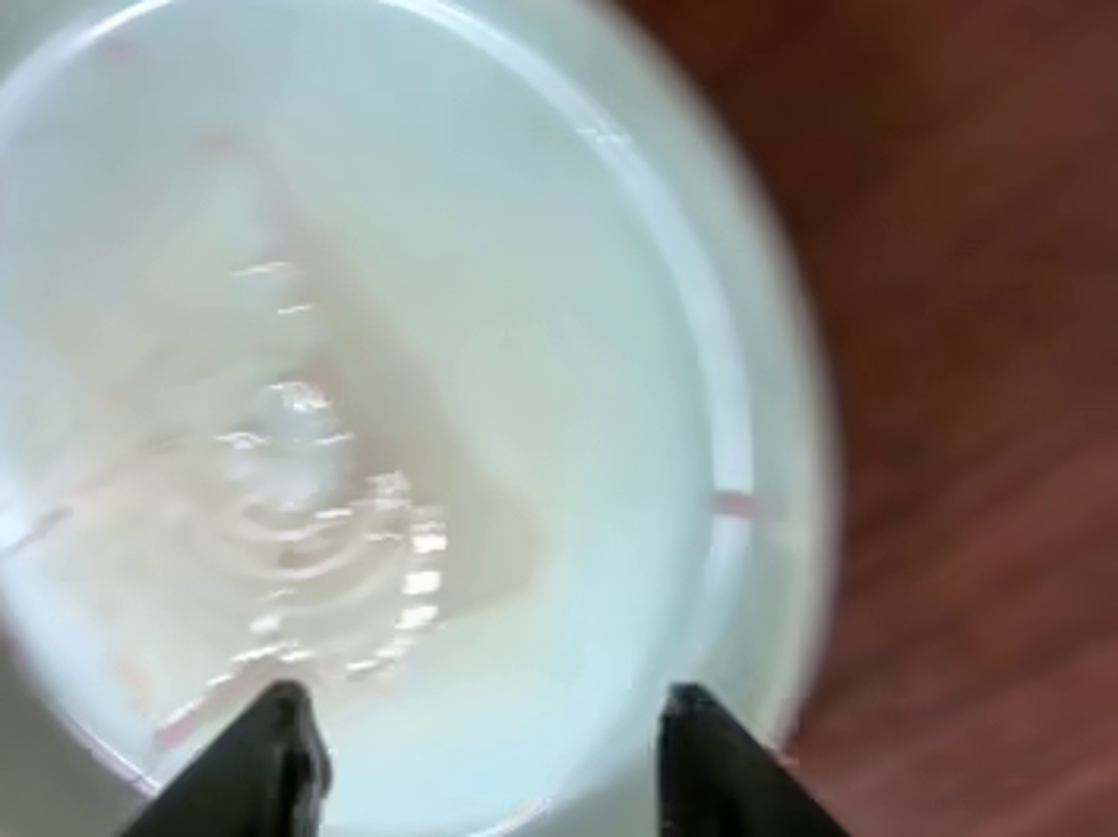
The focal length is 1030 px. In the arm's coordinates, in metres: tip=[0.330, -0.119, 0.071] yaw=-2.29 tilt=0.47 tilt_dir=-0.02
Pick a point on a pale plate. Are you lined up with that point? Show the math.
Pale plate: pixel (528, 203)
Spot straight below the gripper: (636, 530)
Gap right in the picture ≈ -0.018 m
Gap up in the picture ≈ 0.054 m
Picture right, in the arm's axes = (cos(yaw), sin(yaw)) = (cos(-2.29), sin(-2.29)) = (-0.659, -0.752)
Picture up, in the arm's axes = (-sin(yaw), cos(yaw)) = (0.752, -0.659)
Move = gap right * picture right + gap up * picture up = -0.018 * (-0.659, -0.752) + 0.054 * (0.752, -0.659) = (0.052, -0.022) m
New position = tip + move = (0.330, -0.119) + (0.052, -0.022) = (0.382, -0.141) m
Distance to move = sqrt(0.052^2 + (-0.022)^2) = 0.056 m
Lined up (within 0.02 m)? 0.056 >= 0.02, so no
